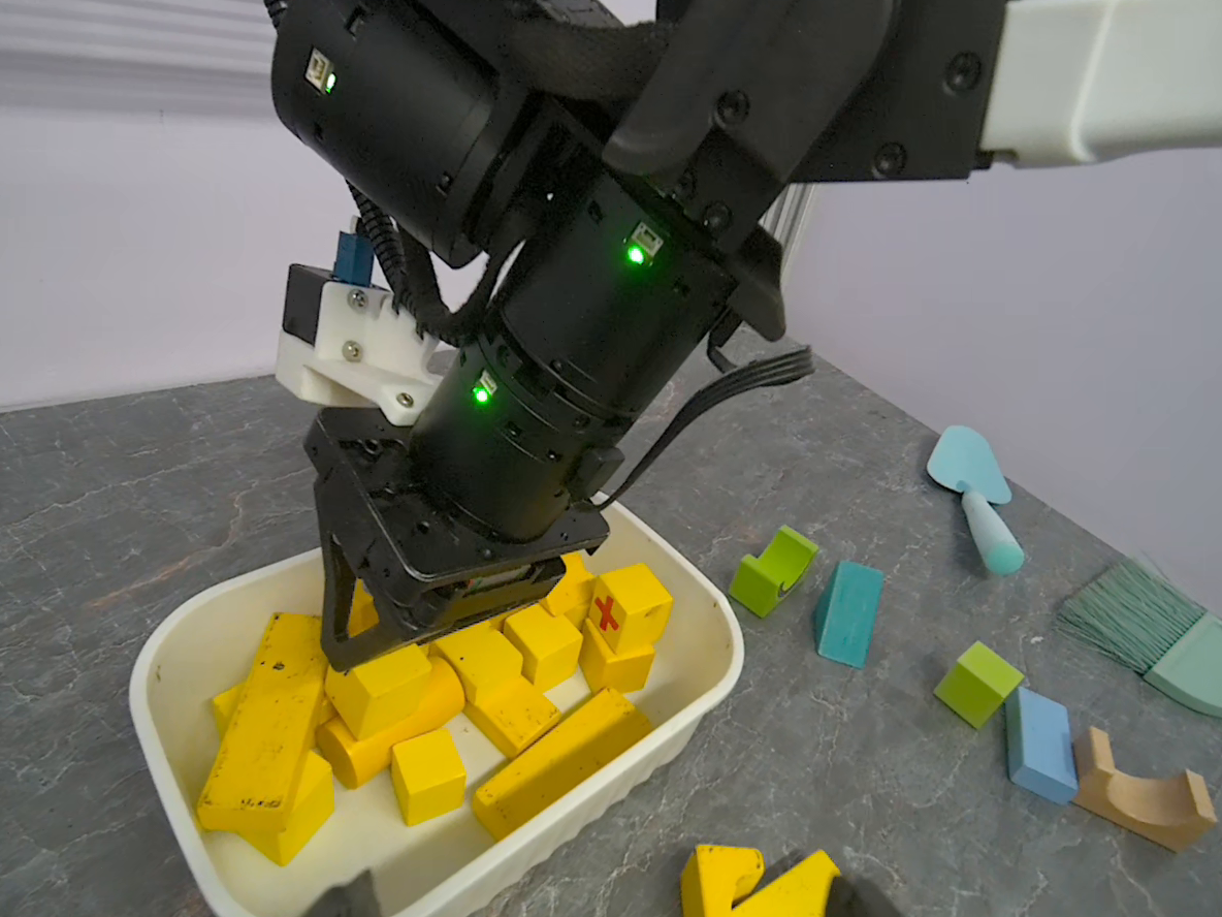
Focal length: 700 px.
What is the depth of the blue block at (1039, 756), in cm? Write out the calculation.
Actual span ≈ 6.1 cm
Endpoints: (1031, 689), (1044, 798)
Span in pixels = sqrt((1044 - 1031)^2 + (798 - 689)^2) = 110 px
Distance = focal length * actual span / span in pixels = 700 * 6.1 / 110 = 38.8 cm
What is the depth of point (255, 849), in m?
0.285
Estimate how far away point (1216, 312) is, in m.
0.539
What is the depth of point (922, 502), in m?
0.590
